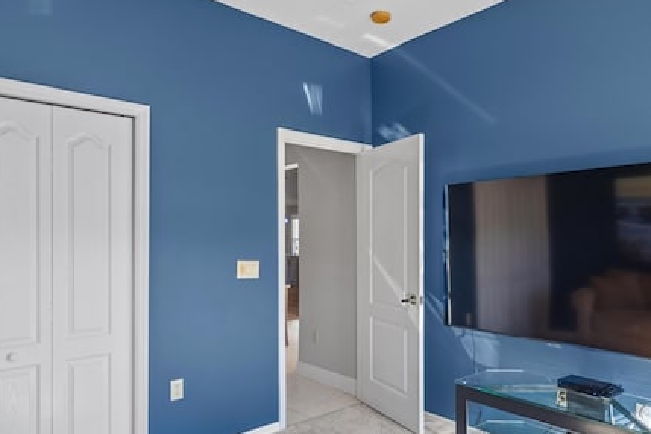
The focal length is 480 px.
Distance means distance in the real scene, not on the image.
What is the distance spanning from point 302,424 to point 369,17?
9.46 ft

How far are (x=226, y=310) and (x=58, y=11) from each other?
1.86 metres

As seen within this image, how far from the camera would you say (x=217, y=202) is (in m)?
3.17

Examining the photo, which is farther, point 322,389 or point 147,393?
point 322,389

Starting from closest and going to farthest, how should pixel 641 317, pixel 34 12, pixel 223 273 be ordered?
pixel 641 317 → pixel 34 12 → pixel 223 273

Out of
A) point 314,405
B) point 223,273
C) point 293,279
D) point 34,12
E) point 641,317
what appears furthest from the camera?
point 293,279

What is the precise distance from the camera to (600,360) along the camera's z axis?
246 cm

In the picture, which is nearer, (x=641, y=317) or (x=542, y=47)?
(x=641, y=317)

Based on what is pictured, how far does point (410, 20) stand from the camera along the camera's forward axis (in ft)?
11.1

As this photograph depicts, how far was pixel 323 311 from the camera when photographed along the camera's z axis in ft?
15.1

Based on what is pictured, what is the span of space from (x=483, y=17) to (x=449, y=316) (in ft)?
6.50

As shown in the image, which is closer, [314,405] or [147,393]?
[147,393]

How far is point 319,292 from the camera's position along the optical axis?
465cm

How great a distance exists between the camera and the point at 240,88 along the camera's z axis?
3326 mm

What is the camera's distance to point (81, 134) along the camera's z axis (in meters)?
2.73

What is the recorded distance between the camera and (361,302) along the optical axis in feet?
12.4

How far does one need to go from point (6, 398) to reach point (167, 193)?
130 cm

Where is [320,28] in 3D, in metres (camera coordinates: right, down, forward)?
(-0.02, -1.34, 3.56)

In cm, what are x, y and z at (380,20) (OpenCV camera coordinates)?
(38, -132, 334)

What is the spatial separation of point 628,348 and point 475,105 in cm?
177

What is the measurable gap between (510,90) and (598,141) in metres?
0.68

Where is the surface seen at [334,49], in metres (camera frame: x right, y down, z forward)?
(0.09, -1.29, 3.83)

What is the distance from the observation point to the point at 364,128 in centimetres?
400
